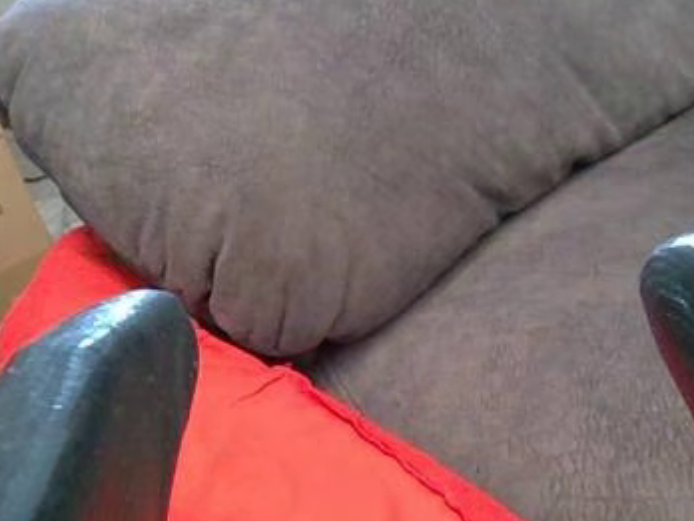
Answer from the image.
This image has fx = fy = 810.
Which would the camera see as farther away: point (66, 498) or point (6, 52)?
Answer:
point (6, 52)
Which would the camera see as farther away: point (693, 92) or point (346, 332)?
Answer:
point (693, 92)
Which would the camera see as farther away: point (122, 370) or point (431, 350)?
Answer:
point (431, 350)
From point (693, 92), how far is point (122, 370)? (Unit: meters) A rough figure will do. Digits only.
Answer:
0.50
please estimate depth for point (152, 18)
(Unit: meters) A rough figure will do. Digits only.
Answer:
0.38
